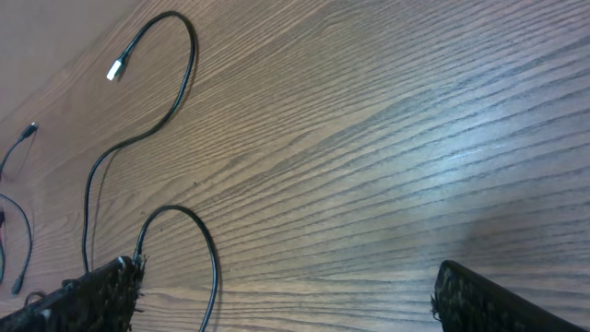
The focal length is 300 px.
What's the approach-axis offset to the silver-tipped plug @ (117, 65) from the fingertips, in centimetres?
Estimated 35.7 cm.
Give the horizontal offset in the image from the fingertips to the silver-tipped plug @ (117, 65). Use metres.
That's 0.245 m left.
